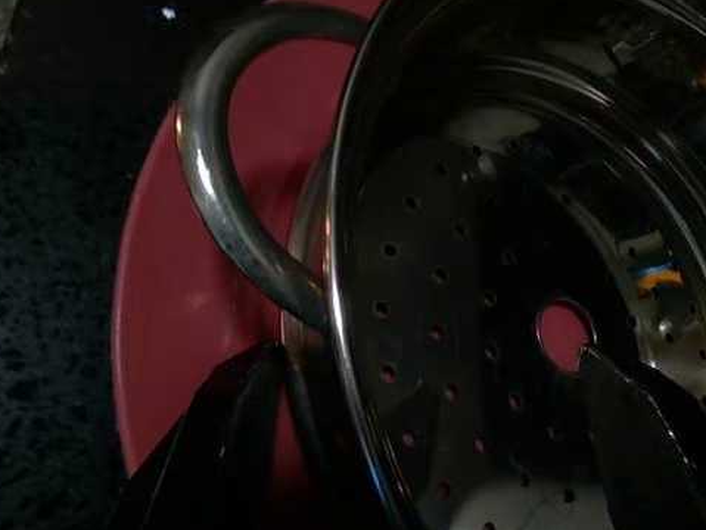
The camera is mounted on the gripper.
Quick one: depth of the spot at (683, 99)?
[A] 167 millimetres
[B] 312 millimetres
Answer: [A]
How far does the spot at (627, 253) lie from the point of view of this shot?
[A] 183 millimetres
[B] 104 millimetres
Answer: [A]
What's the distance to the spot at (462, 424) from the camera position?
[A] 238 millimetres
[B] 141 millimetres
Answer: [B]
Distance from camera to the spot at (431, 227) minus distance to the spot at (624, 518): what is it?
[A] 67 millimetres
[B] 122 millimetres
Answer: [A]
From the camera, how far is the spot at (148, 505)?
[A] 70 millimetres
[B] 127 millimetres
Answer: [A]
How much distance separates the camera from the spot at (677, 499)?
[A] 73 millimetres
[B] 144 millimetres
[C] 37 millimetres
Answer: [A]
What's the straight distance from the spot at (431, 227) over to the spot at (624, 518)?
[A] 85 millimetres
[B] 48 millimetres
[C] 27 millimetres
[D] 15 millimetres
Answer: [A]
